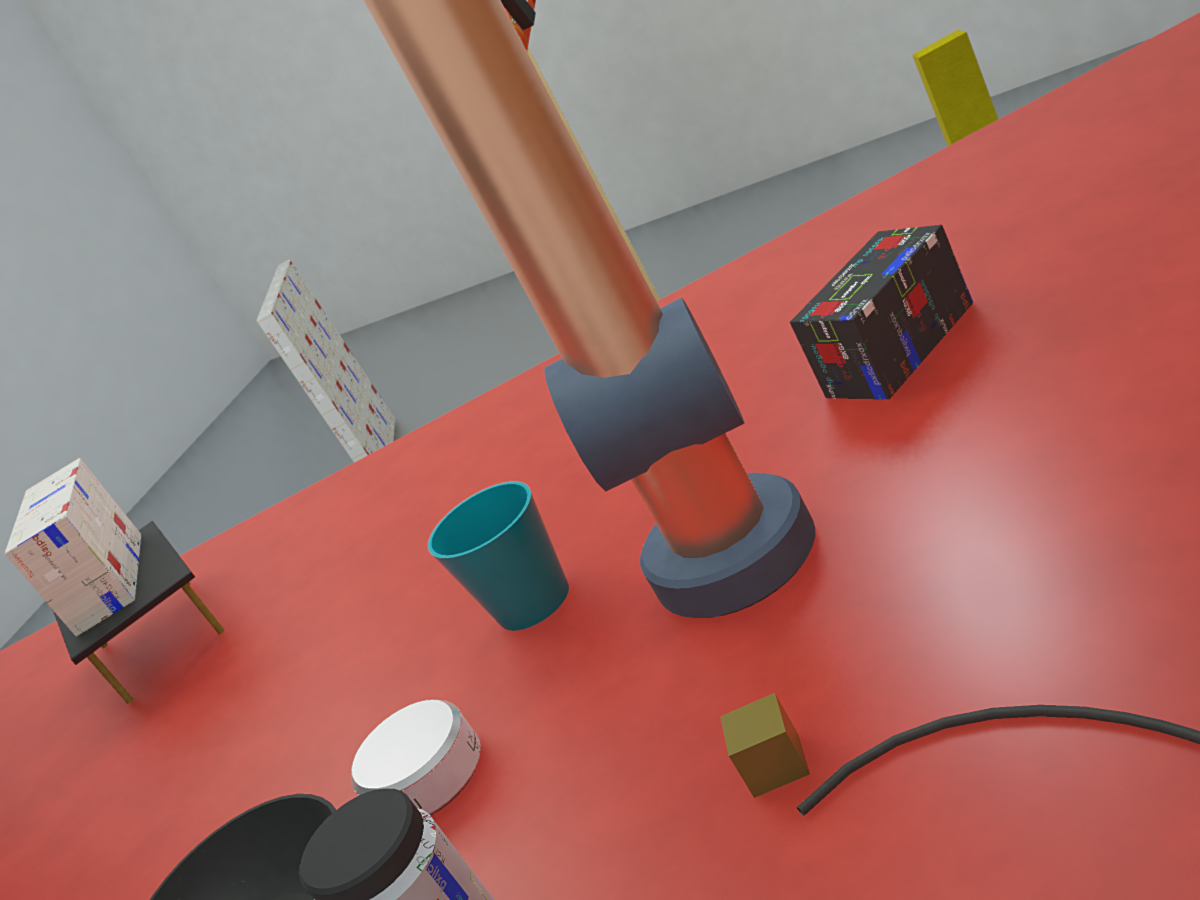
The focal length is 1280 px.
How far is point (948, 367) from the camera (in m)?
0.983
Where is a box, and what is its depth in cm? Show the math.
Location: (883, 313)
Endpoints: (818, 382), (950, 247)
Apparent size = sqrt((950 - 818)^2 + (382 - 247)^2) = 189 px
Actual size ≈ 15.1 cm
Distance = focal length * actual size / apparent size = 1280 * 15.1 / 189 = 102.3 cm
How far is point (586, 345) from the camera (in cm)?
79.4
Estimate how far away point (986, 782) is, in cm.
63.6
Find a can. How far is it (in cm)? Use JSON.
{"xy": [419, 755], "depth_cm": 82.9}
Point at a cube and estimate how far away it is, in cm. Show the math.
Location: (764, 745)
Endpoints: (746, 705), (781, 785)
Apparent size = sqrt((781 - 746)^2 + (785 - 705)^2) = 87 px
Actual size ≈ 4.7 cm
Distance = focal length * actual size / apparent size = 1280 * 4.7 / 87 = 69.1 cm
